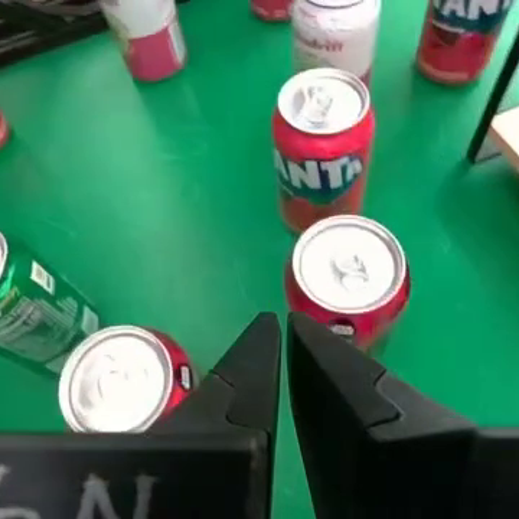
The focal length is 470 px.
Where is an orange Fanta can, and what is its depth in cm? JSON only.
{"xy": [323, 144], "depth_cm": 27.6}
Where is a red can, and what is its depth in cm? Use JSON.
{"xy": [349, 278], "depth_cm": 22.7}
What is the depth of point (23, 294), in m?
0.264
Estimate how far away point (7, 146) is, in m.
0.473
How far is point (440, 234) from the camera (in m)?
0.368
